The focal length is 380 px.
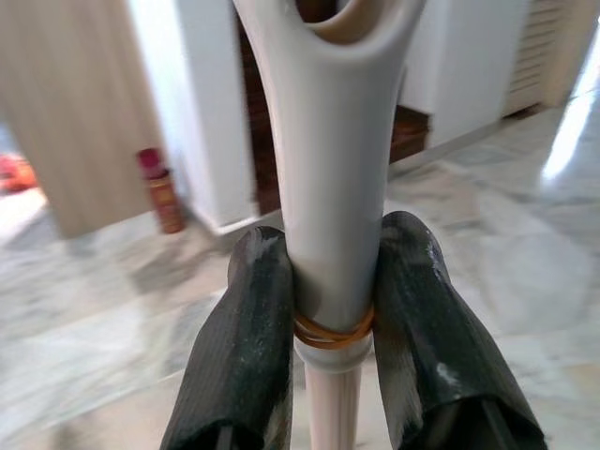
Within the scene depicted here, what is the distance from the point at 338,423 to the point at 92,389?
39.65 inches

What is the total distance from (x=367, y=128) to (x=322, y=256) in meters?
0.03

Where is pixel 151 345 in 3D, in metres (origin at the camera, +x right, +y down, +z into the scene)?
(-0.404, 0.322, 1.011)

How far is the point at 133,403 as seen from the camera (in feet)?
2.91

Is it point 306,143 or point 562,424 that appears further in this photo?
point 562,424

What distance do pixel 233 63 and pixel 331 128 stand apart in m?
1.04

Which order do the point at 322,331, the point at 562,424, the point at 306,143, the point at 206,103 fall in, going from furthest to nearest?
the point at 206,103 → the point at 562,424 → the point at 322,331 → the point at 306,143

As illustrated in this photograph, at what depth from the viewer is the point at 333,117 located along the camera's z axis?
0.202 feet

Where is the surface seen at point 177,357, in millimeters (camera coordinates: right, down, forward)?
(-323, 342, 977)

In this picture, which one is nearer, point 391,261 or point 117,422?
point 391,261

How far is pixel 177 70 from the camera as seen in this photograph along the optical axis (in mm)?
1014

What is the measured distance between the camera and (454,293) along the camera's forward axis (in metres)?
0.07

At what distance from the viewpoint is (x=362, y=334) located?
9.2cm

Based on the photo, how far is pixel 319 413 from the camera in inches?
4.94

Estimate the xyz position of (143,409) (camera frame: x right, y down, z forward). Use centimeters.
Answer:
(-36.7, 42.5, 87.4)

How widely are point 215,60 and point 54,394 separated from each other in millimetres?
907

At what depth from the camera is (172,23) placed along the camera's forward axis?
0.93 meters

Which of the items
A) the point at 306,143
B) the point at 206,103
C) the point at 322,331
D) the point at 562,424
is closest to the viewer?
the point at 306,143

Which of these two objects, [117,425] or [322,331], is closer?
[322,331]

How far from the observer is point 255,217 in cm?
130.0

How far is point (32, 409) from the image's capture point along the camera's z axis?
892mm

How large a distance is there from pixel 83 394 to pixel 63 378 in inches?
3.31
